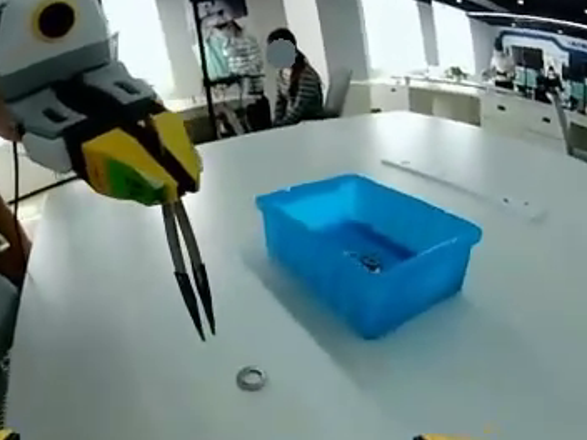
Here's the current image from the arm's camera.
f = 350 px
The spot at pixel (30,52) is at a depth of 14.5 centimetres.
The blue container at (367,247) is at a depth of 33.1 centimetres.
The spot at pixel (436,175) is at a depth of 53.1 centimetres.
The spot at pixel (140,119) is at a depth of 16.0 centimetres.
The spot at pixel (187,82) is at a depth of 395.6 centimetres.
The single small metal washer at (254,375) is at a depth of 19.6 centimetres.
